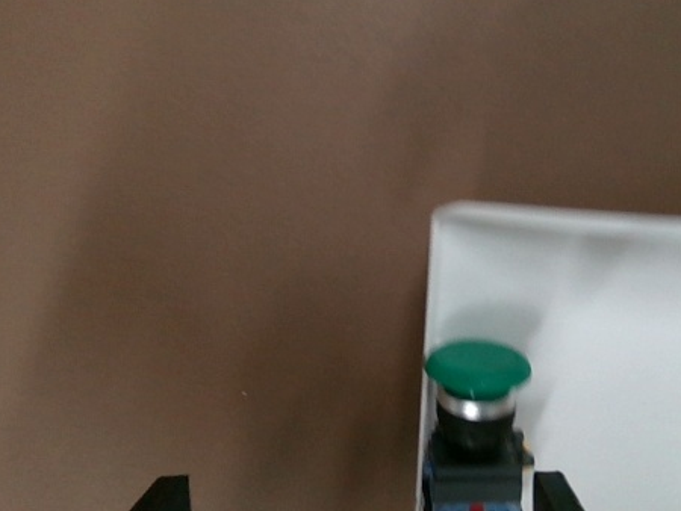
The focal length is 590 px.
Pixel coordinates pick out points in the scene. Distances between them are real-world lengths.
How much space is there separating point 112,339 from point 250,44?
0.557 ft

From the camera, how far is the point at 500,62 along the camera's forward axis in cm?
28.2

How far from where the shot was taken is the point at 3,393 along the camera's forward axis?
0.337 m

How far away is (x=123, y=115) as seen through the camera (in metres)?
0.304

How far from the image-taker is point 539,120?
0.286m

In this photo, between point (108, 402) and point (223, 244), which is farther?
point (108, 402)

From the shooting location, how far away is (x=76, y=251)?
0.318 m

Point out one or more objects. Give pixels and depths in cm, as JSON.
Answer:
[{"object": "button", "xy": [475, 452], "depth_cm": 22.4}]

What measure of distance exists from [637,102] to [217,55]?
209mm

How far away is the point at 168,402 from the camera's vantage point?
0.330m

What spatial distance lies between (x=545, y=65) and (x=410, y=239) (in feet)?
0.357

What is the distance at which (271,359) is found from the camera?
319 mm

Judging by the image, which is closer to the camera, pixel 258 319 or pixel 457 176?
pixel 457 176

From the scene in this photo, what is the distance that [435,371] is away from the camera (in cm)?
23.2

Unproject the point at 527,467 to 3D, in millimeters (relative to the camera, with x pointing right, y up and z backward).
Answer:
(79, -90, -239)

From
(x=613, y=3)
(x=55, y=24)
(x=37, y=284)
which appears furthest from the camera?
(x=37, y=284)

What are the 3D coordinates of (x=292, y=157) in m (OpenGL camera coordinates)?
(-0.023, 0.049, -0.300)

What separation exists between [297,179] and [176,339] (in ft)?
0.355
